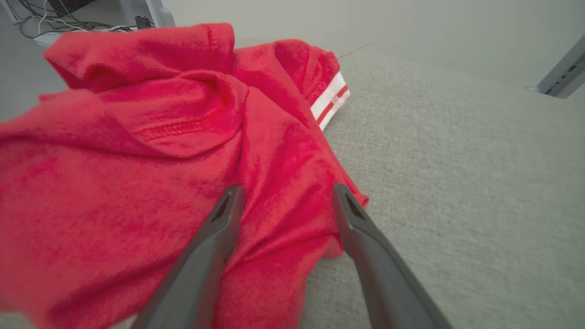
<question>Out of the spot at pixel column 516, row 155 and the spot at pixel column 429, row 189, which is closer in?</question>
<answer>spot at pixel column 429, row 189</answer>
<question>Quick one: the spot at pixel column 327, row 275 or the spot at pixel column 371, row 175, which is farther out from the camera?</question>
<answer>spot at pixel column 371, row 175</answer>
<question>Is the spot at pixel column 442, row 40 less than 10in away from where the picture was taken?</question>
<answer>Nope.</answer>
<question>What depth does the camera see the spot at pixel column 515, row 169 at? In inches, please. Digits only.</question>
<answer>6.0</answer>
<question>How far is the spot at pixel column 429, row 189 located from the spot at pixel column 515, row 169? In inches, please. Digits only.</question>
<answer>2.9</answer>
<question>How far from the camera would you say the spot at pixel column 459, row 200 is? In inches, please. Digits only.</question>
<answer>5.3</answer>
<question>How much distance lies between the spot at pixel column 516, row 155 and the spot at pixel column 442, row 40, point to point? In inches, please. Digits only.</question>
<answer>17.4</answer>
